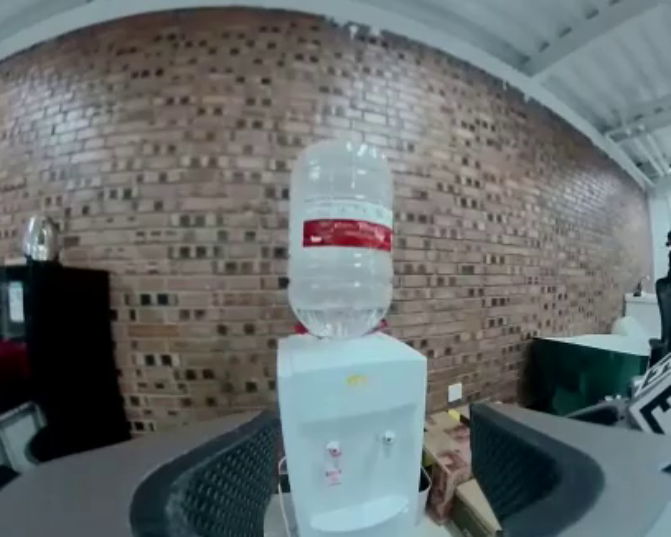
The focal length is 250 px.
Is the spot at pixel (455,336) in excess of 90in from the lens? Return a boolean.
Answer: false
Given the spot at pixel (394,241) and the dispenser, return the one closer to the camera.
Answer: the dispenser
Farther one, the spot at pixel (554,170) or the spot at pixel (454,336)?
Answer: the spot at pixel (554,170)
